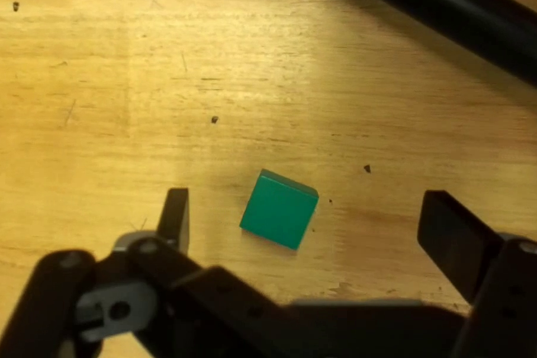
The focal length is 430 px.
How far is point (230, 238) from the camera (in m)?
0.256
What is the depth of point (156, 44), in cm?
25.2
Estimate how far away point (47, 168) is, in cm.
26.7
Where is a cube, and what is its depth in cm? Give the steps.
Pixel: (283, 201)
Opposite edges: (250, 197), (309, 221)
Span in the image = √((309 − 250)² + (221 − 197)²) = 64 px
Real span ≈ 3.3 cm
Distance = focal length × real span / span in the image = 430 × 3.3 / 64 = 22.2 cm
